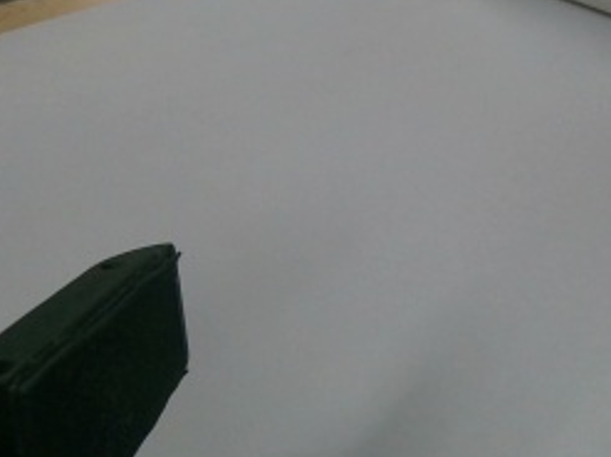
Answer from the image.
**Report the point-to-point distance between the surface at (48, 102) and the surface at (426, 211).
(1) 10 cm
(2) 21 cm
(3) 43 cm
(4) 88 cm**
2

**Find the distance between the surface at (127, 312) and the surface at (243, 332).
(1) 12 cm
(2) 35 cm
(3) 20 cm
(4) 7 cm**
1

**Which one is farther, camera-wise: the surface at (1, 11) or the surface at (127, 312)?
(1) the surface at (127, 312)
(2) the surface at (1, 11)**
2

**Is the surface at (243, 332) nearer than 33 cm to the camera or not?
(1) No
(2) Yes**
2

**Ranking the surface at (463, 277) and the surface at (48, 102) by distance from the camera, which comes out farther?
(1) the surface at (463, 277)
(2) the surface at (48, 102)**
2

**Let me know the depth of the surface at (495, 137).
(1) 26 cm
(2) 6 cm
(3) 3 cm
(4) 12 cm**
1

